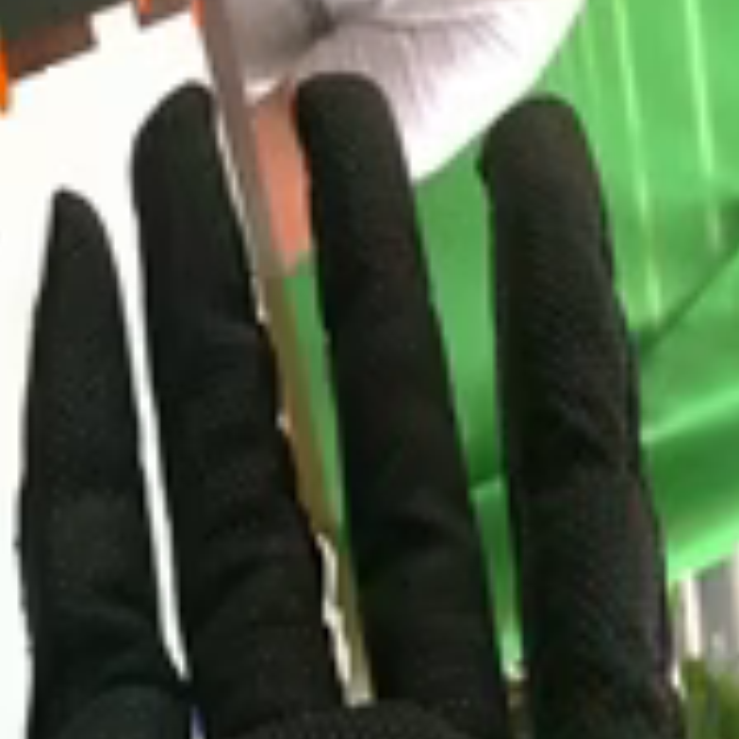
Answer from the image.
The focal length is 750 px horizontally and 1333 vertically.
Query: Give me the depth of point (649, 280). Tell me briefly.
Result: About 1.52 m.
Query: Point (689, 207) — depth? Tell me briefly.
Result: Around 1.49 m.
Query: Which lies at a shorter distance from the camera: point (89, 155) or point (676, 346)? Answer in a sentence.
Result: Point (89, 155) is nearer.
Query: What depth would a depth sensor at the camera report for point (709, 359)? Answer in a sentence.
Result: I'd say 1.52 m.
